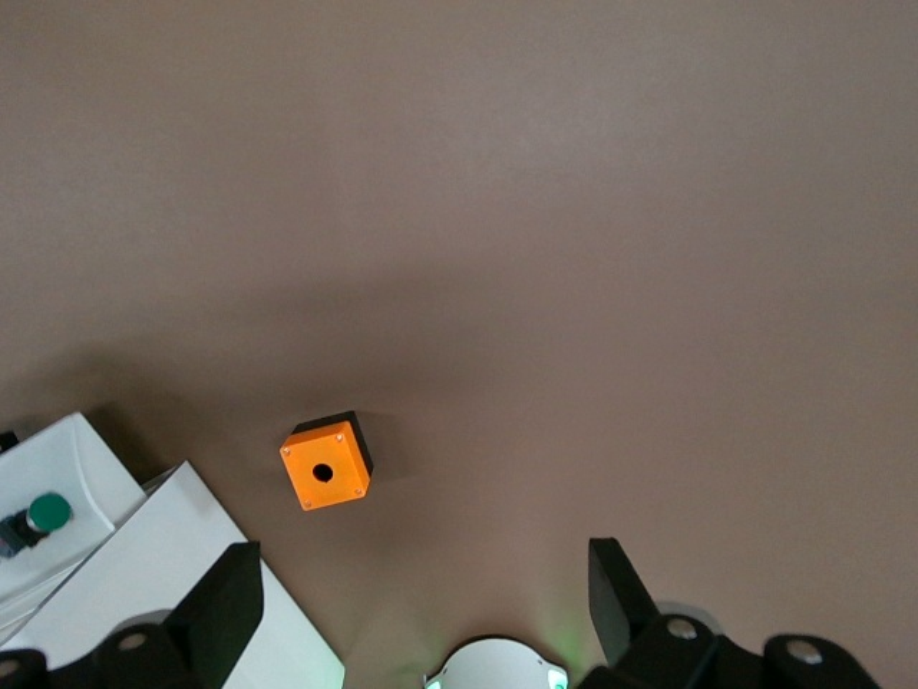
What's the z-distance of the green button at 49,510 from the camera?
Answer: It's 53 cm away.
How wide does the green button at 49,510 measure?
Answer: I'd estimate 4 cm.
